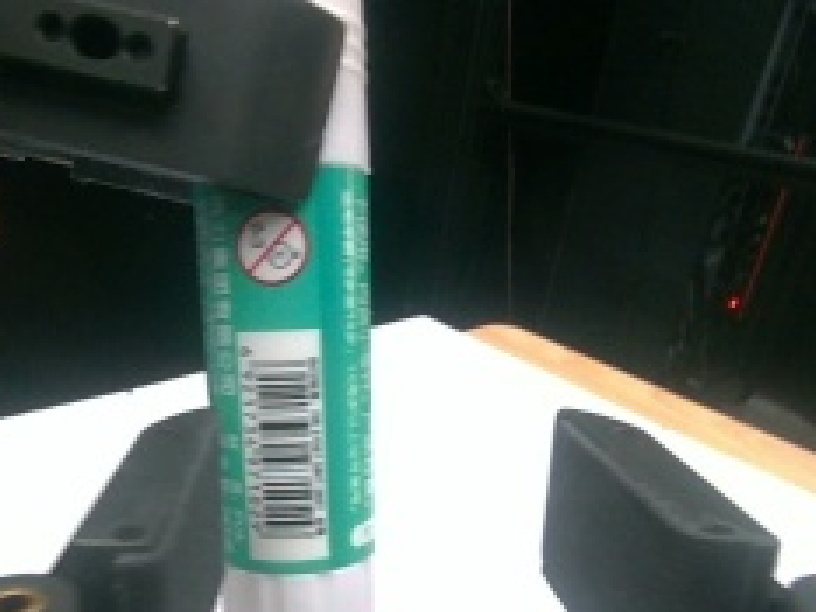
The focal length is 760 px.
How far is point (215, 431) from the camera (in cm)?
8.9
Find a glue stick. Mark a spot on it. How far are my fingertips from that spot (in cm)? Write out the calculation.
Where the fingertips would meet: at (367, 464), depth ≈ 11.2 cm
Glue stick: at (281, 253), depth ≈ 8.4 cm
Ahead = object depth - fingertip depth = 8.4 - 11.2 = -2.8 cm
Right of the fingertips ≈ -1.2 cm
Down from the fingertips ≈ -2.5 cm
Total distance = √(ahead² + right² + down²) = √((-2.8)² + (-1.2)² + (-2.5)²) = 3.9 cm
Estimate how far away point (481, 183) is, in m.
1.39
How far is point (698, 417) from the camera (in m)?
0.51
